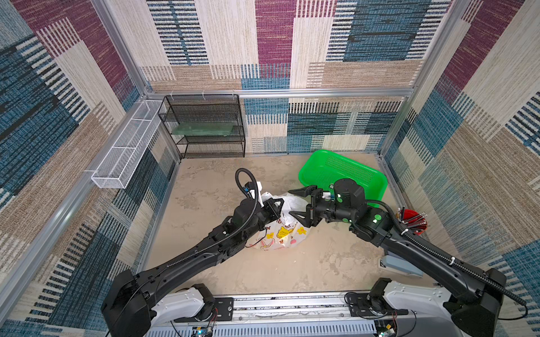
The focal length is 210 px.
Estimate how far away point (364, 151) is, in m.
1.266
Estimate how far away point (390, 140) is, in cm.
119.0
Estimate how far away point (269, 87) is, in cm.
95.5
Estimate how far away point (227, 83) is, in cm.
93.4
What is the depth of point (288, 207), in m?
0.742
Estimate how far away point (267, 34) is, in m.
0.784
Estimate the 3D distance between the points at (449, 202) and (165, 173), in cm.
128.9
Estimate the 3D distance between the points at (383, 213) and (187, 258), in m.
0.474
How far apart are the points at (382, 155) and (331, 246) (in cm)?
68.2
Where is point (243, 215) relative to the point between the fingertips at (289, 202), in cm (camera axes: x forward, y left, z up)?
-13.7, 12.8, -1.6
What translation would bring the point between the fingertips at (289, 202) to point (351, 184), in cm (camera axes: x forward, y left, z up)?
-15.0, -14.2, 6.4
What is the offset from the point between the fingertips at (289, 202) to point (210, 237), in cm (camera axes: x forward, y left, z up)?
-13.0, 21.3, -7.4
